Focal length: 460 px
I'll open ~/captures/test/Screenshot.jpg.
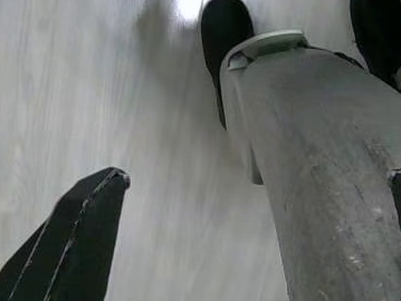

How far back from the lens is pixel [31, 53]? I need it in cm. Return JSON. {"answer_cm": 60.3}
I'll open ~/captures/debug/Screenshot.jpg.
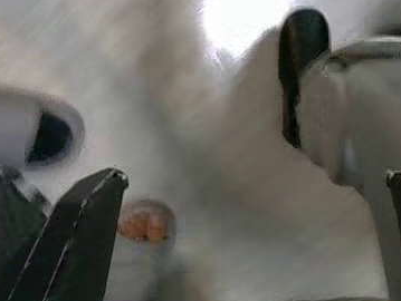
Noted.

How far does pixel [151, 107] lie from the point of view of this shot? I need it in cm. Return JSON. {"answer_cm": 61.0}
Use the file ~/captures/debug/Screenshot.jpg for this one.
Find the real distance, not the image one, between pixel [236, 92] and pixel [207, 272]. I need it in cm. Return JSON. {"answer_cm": 26.5}
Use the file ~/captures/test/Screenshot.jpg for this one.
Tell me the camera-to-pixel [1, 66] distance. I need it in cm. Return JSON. {"answer_cm": 60.7}
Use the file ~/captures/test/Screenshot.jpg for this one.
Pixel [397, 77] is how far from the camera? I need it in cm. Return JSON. {"answer_cm": 54.3}
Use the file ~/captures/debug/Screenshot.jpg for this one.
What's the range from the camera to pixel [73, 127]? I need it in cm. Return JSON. {"answer_cm": 59.8}
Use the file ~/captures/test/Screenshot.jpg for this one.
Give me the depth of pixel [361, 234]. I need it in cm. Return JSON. {"answer_cm": 12.5}
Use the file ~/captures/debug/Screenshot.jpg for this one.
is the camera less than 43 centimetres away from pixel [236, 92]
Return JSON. {"answer": false}
